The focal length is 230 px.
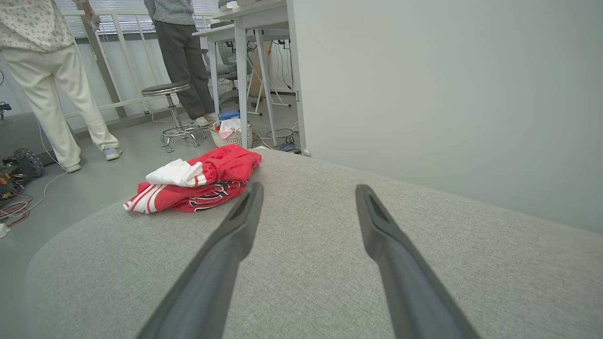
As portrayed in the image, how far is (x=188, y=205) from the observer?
0.364 m

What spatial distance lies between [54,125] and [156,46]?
1.630 meters

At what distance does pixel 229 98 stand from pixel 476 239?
312.3 cm

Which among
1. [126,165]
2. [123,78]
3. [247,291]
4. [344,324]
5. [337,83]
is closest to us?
[344,324]

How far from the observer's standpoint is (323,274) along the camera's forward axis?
24.0 cm

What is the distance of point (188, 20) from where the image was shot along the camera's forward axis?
6.171ft

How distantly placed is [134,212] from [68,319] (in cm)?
18.7

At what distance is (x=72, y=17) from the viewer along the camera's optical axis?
2010 mm

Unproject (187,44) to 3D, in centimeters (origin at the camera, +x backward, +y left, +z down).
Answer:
(-202.1, 100.4, -110.9)

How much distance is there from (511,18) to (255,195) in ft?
1.817

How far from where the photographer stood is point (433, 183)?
603 millimetres

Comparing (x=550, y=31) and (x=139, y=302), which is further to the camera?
(x=550, y=31)

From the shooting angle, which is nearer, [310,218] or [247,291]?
[247,291]

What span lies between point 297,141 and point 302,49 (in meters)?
1.001

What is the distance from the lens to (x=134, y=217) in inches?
15.03

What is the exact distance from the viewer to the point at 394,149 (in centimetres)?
63.7

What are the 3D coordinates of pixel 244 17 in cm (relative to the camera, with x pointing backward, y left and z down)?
(-100.8, 24.8, -67.1)

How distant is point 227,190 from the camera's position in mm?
365

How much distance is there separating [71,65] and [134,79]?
4.168 ft

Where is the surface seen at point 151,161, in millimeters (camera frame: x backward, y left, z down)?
(-1624, 1056, -49)

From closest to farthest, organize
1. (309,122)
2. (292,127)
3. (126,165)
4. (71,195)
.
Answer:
(309,122) → (71,195) → (126,165) → (292,127)

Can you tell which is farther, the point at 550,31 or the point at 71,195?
the point at 71,195

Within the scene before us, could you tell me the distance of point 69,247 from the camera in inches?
13.39
